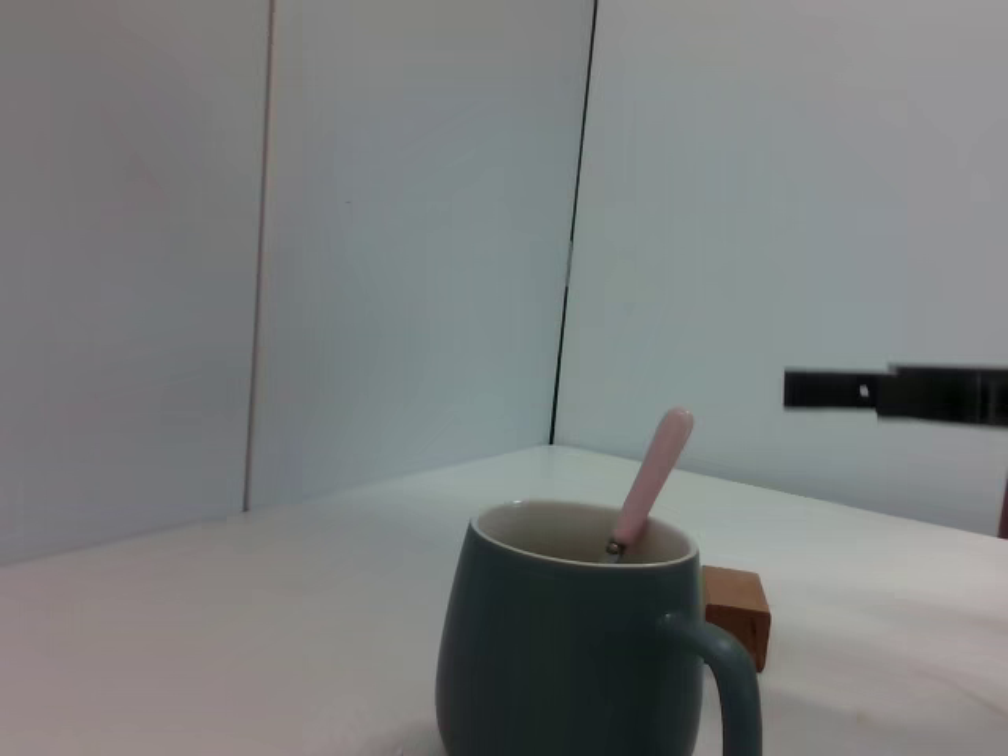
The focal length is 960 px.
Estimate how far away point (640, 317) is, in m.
0.905
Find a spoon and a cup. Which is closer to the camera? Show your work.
Spoon: pixel (646, 487), depth ≈ 34.0 cm
Cup: pixel (575, 654), depth ≈ 29.0 cm
Depths: 29.0 < 34.0
Closer: cup
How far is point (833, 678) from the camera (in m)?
0.446
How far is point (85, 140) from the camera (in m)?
0.481
